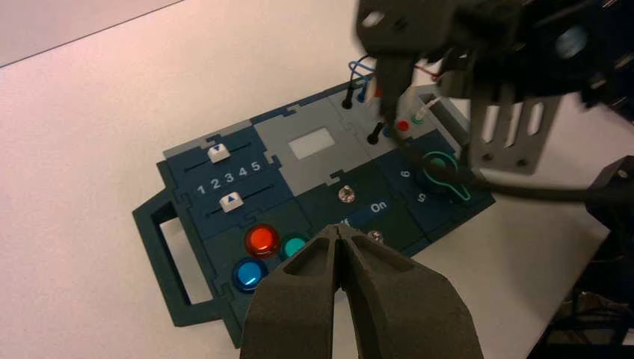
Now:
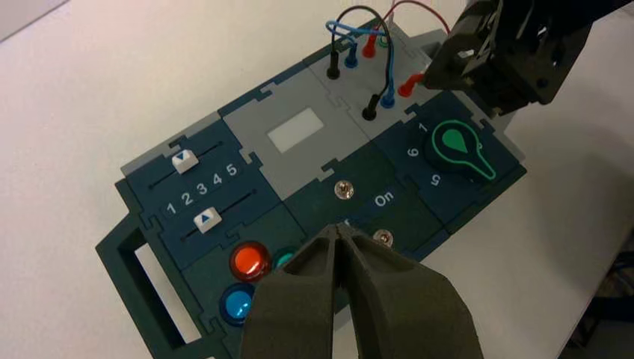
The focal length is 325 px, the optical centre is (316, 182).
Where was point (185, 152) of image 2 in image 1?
[221, 146]
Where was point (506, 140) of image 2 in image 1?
[480, 175]
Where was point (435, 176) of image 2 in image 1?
[421, 195]
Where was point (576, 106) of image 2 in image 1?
[541, 163]
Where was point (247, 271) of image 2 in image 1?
[260, 247]
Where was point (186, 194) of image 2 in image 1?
[215, 180]
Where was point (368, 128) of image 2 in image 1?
[370, 150]
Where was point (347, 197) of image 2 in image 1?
[348, 201]
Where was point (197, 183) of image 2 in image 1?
[225, 173]
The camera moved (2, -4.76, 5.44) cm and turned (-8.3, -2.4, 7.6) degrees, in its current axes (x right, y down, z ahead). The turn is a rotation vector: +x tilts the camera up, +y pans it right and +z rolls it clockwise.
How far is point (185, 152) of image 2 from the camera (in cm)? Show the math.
Same point in image 1: (221, 146)
Lens distortion: small
With the camera's turn undone = (221, 146) rotated by (8.3, 2.4, -7.6) degrees = (226, 110)
Disparity in y = 110 - 152 = -42 px
Pixels from centre = 110 - 182 = -72 px
Depth = (focal length * move down - pixels from centre * move ahead) / disparity = (325 * (-4.76) - (-72) * 5.44) / (-42) = (-1547 - (-391.68)) / (-42) = -1155.32 / (-42) = 27.5 cm
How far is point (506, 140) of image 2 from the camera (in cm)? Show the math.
Same point in image 1: (480, 175)
Lens distortion: small
With the camera's turn undone = (480, 175) rotated by (8.3, 2.4, -7.6) degrees = (495, 103)
Disparity in y = 103 - 140 = -37 px
Pixels from centre = 103 - 182 = -79 px
Depth = (focal length * move down - pixels from centre * move ahead) / disparity = (325 * (-4.76) - (-79) * 5.44) / (-37) = (-1547 - (-429.76)) / (-37) = -1117.24 / (-37) = 30.2 cm
